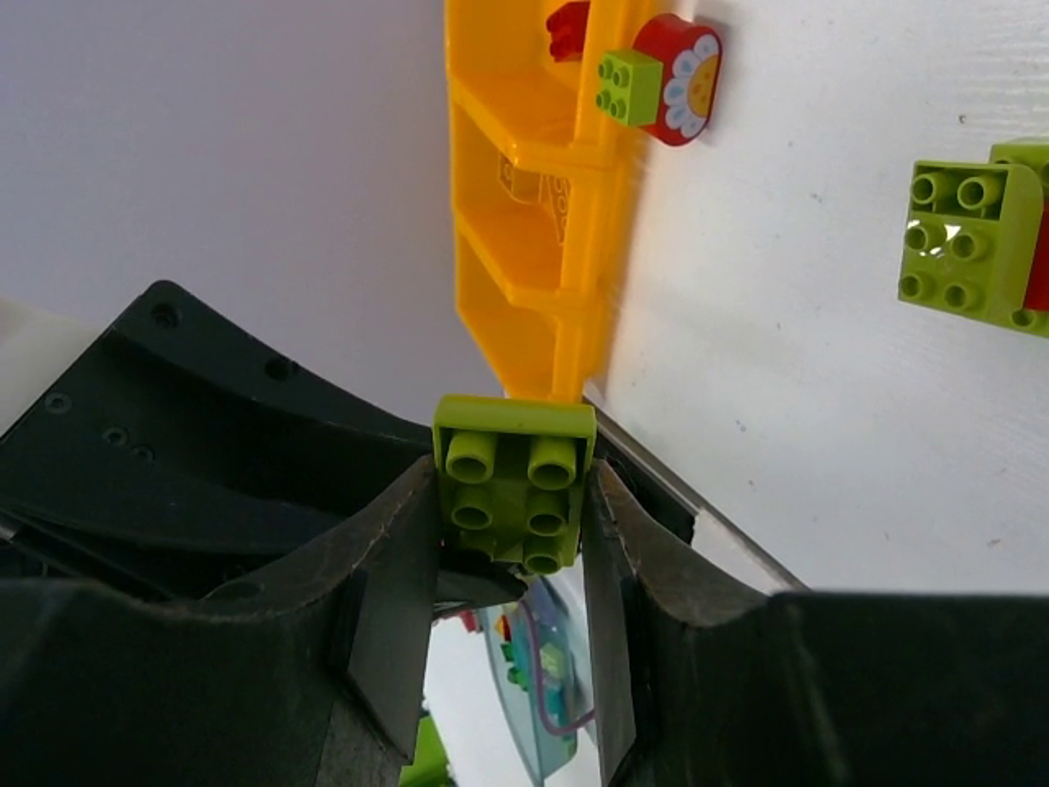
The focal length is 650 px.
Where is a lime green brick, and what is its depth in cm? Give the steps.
Location: (974, 217)
Edges: (962, 314), (981, 165)
Apparent size = sqrt((981 - 962)^2 + (314 - 165)^2) = 150 px
Physical size ≈ 4.5 cm
Distance = focal length * physical size / apparent size = 650 * 4.5 / 150 = 19.5 cm
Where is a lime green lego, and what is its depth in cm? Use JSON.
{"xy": [512, 458], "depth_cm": 13.5}
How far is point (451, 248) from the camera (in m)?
0.745
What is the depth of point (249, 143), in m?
0.619
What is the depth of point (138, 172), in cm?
59.1
